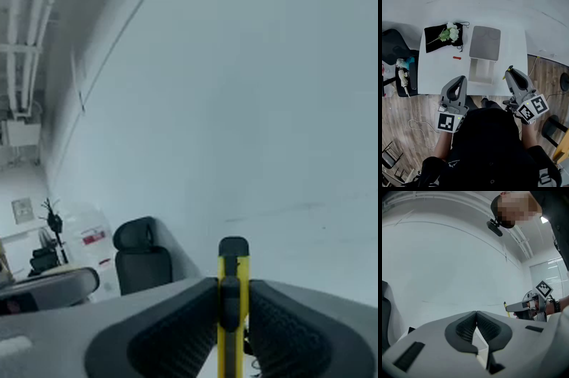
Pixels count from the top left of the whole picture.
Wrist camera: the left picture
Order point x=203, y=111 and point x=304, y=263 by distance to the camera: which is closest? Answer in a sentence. It's point x=304, y=263.
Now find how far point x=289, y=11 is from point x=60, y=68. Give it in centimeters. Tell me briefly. roughly 268.2 centimeters
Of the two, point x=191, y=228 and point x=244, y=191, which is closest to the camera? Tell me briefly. Point x=244, y=191, I think.
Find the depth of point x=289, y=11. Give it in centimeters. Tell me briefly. 40.4 centimeters, roughly.
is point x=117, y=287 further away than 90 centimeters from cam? Yep.
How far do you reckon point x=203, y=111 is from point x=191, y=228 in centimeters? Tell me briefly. 46.5 centimeters or so.
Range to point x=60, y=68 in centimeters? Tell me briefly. Approximately 219.6 centimeters.
